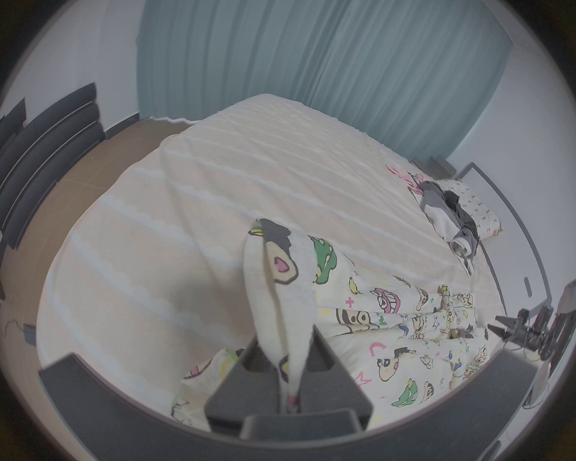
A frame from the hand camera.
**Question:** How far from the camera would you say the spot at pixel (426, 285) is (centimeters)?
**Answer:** roughly 24.5 centimeters

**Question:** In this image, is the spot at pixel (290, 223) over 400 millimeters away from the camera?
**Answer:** no

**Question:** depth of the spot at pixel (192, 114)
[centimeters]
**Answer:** roughly 114.3 centimeters

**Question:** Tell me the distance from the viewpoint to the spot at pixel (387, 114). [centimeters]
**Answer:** roughly 102.8 centimeters

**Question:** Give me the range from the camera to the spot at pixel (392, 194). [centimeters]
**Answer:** roughly 42.8 centimeters

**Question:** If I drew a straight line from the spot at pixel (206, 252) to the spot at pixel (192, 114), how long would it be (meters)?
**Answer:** roughly 1.727 meters

